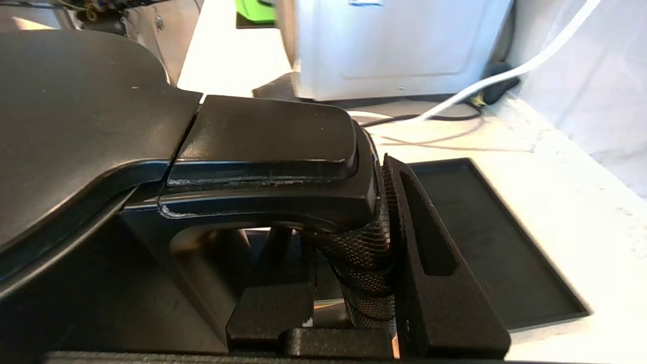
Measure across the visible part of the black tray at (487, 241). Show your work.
Actual size ≈ 24.7 cm
Opposite edges: (425, 162), (551, 323)
Apparent size = √((551 - 425)² + (323 - 162)²) = 204 px
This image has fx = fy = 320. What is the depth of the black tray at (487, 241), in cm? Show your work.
Distance from the camera = focal length × actual size / apparent size = 320 × 24.7 / 204 = 38.7 cm
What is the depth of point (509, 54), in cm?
58.0
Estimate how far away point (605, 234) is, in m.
0.41
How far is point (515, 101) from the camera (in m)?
0.57
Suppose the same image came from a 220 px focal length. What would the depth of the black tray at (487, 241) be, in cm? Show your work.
Distance from the camera = focal length × actual size / apparent size = 220 × 24.7 / 204 = 26.6 cm
